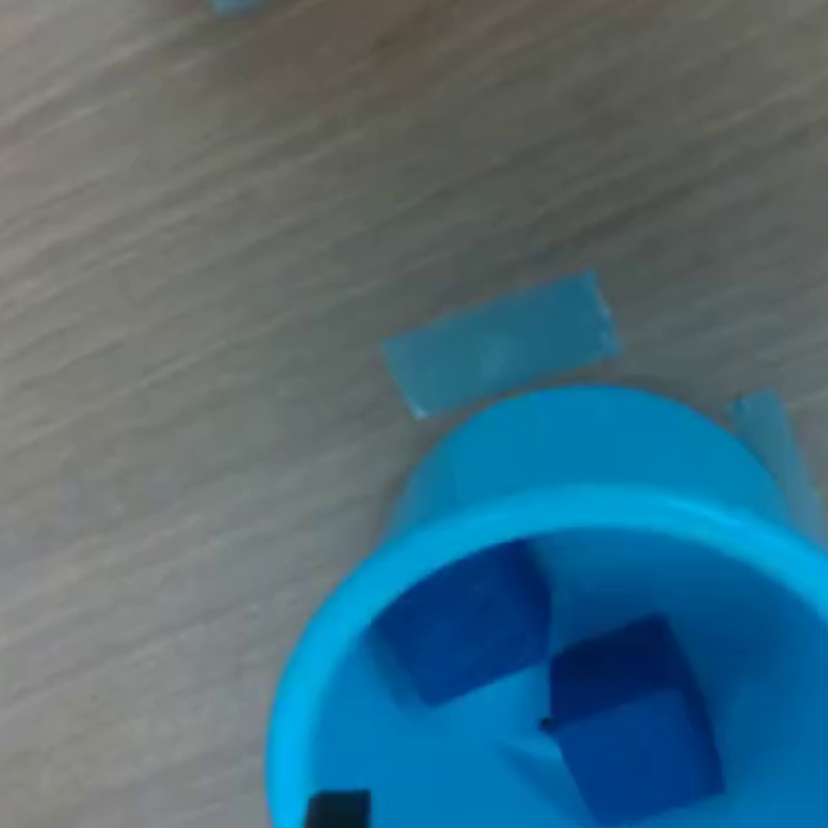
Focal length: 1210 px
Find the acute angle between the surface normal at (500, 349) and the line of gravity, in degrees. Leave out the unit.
0
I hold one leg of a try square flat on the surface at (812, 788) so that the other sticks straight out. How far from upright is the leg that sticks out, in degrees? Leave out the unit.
87
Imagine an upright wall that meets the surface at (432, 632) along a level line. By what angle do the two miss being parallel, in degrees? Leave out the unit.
78
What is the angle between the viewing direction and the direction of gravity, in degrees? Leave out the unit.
21
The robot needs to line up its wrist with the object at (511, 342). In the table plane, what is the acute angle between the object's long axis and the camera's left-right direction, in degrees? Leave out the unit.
21
